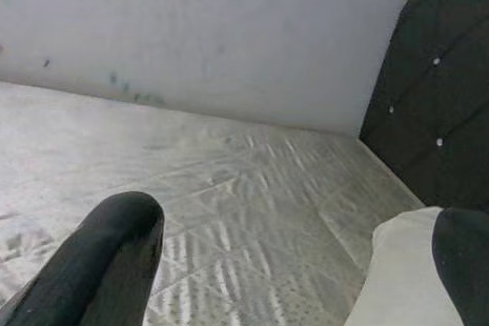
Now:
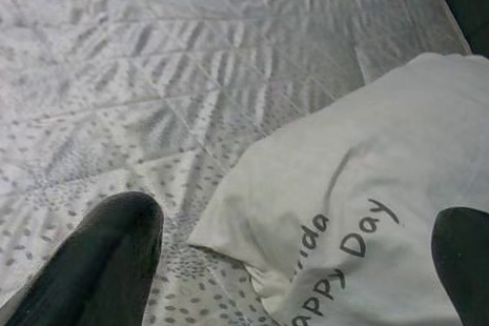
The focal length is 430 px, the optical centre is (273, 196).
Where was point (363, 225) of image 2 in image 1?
out of view
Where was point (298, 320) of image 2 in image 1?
out of view
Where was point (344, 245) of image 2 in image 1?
out of view
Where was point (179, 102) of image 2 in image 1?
out of view
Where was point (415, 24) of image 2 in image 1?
[353, 174]
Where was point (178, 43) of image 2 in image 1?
[178, 266]
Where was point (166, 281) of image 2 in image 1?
out of view
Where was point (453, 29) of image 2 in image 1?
[382, 169]
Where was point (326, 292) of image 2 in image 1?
out of view
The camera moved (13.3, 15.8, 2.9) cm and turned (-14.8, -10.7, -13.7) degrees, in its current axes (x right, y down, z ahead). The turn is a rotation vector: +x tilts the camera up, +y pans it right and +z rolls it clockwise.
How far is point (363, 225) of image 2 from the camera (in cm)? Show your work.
Same point in image 1: out of view, so can't triangulate
Depth ≈ 37.1 cm
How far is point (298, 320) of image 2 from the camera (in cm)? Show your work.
Same point in image 1: out of view, so can't triangulate
Depth ≈ 39.2 cm
